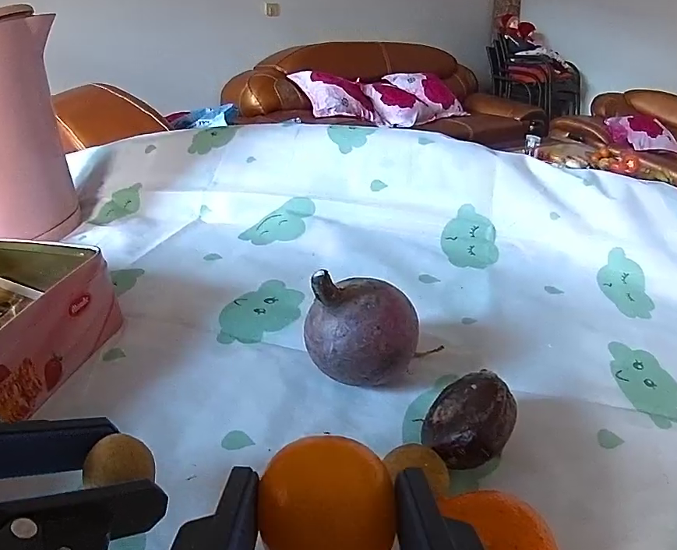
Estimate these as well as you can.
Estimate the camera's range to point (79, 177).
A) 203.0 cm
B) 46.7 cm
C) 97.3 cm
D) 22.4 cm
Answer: B
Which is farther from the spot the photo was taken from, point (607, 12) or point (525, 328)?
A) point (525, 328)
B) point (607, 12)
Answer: B
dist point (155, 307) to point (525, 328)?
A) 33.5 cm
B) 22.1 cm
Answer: B
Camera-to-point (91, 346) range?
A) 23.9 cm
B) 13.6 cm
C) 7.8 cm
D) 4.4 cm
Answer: A
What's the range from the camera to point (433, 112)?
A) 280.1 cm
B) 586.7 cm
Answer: A
